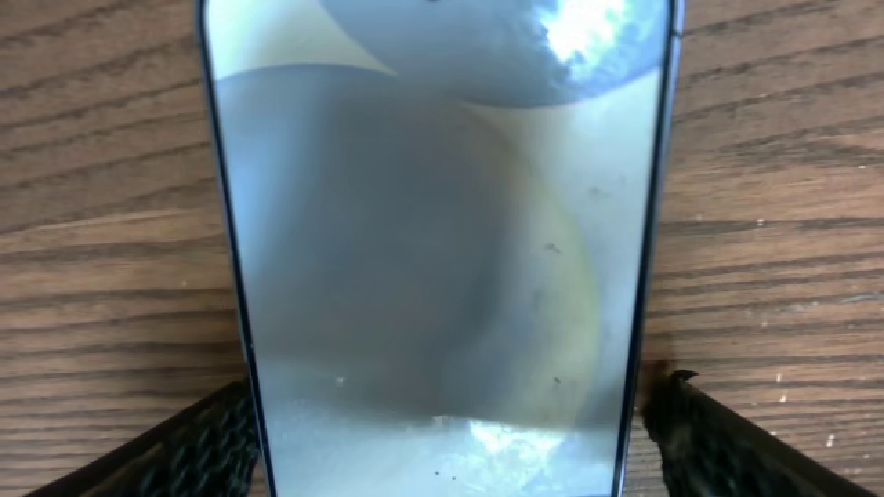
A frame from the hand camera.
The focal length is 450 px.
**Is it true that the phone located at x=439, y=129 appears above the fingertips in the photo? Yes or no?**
yes

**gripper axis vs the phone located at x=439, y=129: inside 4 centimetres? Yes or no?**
no

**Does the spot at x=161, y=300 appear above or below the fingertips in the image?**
above

